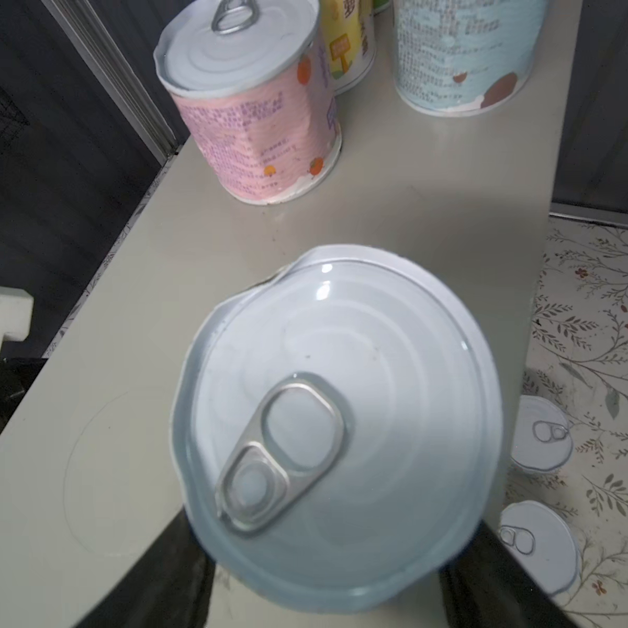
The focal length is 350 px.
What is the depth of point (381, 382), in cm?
7.9
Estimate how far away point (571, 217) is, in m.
0.543
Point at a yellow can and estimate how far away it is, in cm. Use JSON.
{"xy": [341, 57], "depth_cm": 20.0}
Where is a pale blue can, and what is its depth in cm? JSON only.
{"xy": [463, 42], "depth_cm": 15.9}
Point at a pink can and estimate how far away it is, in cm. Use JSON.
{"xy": [240, 55], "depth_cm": 14.7}
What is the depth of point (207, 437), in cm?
8.1
